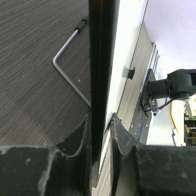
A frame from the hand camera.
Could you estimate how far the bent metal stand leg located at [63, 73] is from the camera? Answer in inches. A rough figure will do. 9
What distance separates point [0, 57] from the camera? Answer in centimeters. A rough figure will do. 17
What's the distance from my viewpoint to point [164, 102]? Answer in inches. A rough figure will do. 26
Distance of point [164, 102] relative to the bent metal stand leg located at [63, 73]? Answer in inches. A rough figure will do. 21
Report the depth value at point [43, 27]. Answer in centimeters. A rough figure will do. 22
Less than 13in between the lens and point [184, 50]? Nope.
